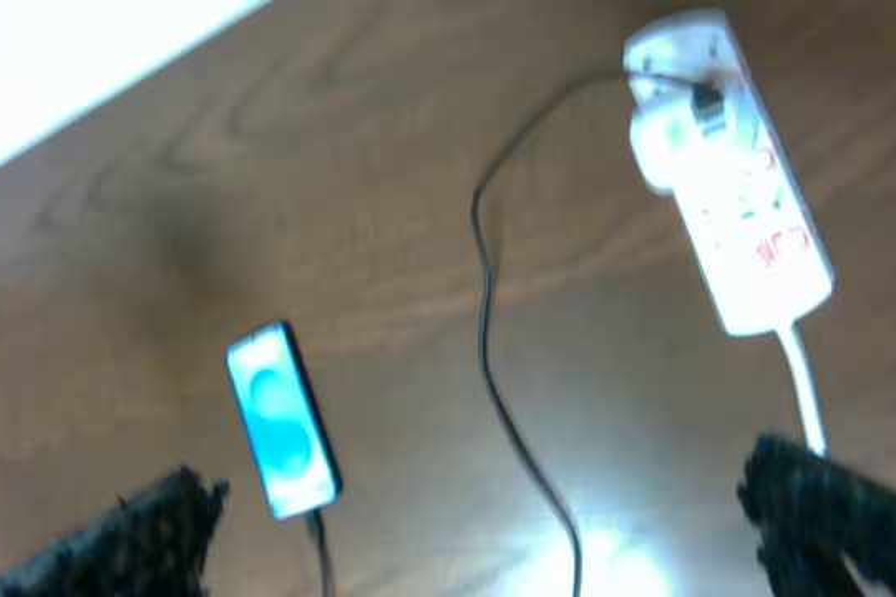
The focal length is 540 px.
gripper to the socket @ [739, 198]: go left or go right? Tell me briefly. Measured against the claw, the socket @ [739, 198] lies right.
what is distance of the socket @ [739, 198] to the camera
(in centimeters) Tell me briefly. The depth of the socket @ [739, 198] is 33.5 centimetres.
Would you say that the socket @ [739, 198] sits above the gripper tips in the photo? Yes.
